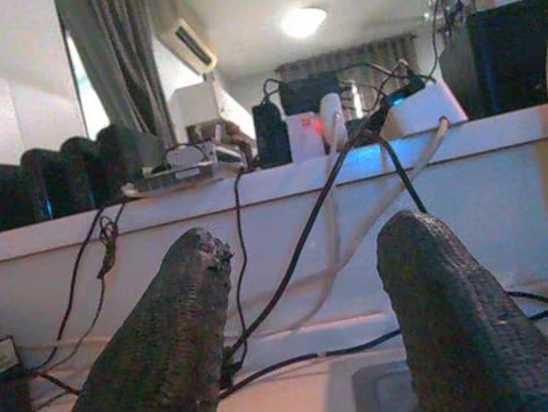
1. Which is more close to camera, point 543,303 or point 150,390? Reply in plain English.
Point 150,390 sits closer.
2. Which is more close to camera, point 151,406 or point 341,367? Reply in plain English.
Point 151,406 sits closer.
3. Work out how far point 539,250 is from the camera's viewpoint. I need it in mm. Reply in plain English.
502 mm, roughly.
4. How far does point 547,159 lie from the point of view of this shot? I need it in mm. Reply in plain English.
It's roughly 496 mm from the lens.
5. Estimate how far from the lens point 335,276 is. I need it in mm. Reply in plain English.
Point 335,276 sits about 540 mm away.
